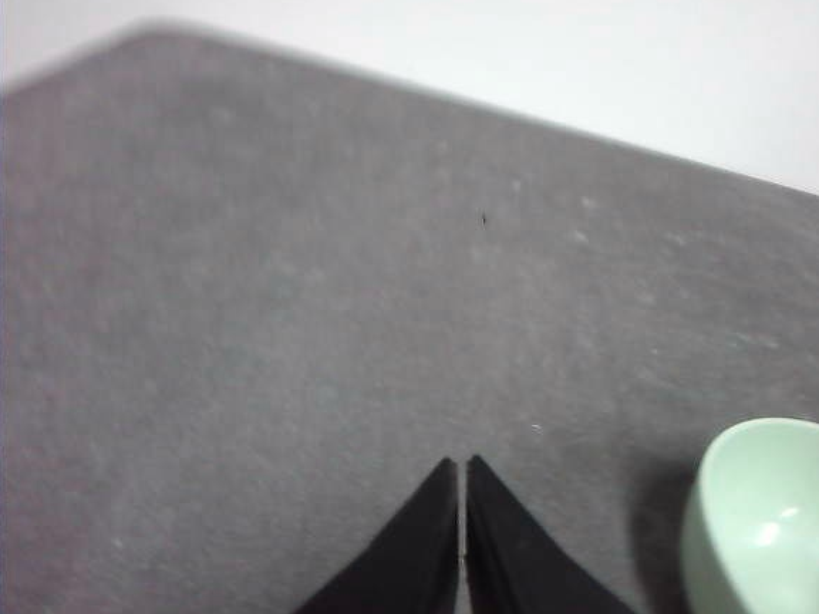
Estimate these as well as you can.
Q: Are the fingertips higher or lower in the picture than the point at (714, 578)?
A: higher
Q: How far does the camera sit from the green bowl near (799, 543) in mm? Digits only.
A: 282
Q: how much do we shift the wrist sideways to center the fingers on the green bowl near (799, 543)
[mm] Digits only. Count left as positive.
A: -145
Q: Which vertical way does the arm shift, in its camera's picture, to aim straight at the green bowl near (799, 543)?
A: down
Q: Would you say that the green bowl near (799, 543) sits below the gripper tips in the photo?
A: yes
